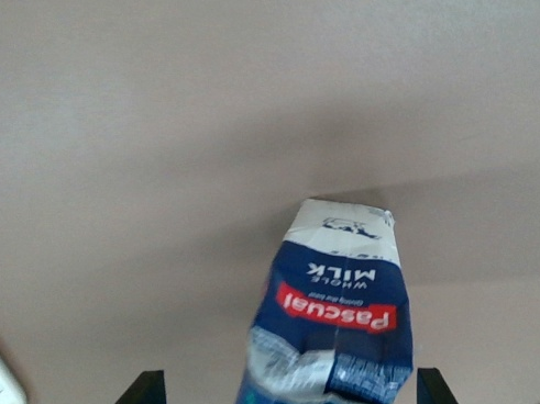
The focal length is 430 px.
> What's the z-distance of the milk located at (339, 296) from the camera?
A. 1678 millimeters
B. 408 millimeters
C. 201 millimeters
D. 827 millimeters
C
> What lateral correction lines the TCP up with the milk?
A. right 21 millimeters
B. left 21 millimeters
A
> What vertical jog, in the end effector's frame, puts the fingertips in line with the milk?
Up 19 millimeters
